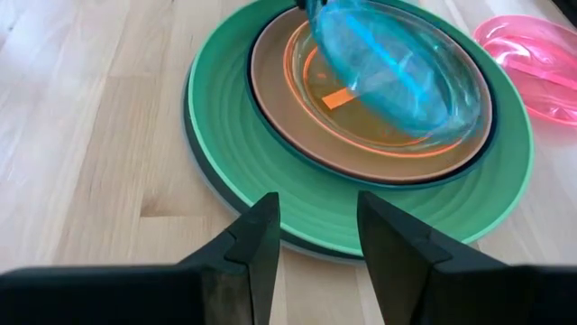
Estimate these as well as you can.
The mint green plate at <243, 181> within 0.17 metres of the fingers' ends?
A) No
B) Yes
B) Yes
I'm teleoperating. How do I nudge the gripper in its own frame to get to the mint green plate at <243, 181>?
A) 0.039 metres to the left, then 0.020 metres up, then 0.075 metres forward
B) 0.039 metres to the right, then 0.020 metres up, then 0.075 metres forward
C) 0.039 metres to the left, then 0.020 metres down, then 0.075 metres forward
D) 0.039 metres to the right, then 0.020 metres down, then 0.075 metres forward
C) 0.039 metres to the left, then 0.020 metres down, then 0.075 metres forward
